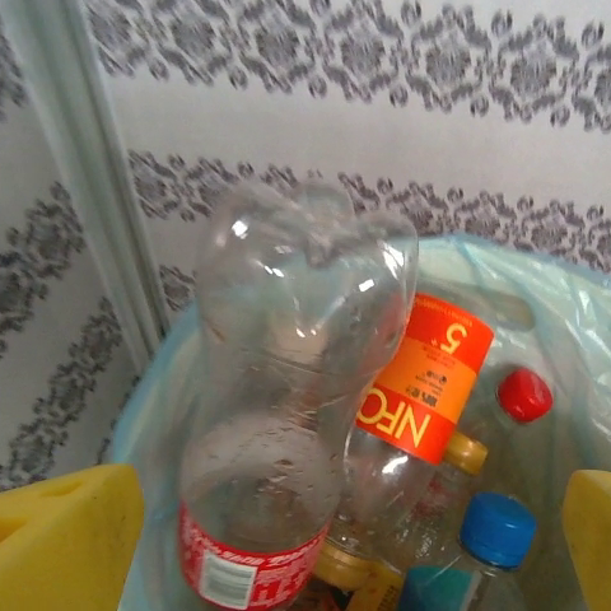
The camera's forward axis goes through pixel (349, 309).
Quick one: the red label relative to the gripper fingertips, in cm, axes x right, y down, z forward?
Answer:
(-2.4, 6.2, 8.8)
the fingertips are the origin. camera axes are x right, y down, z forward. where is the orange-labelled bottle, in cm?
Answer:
(3.9, 0.2, 15.3)
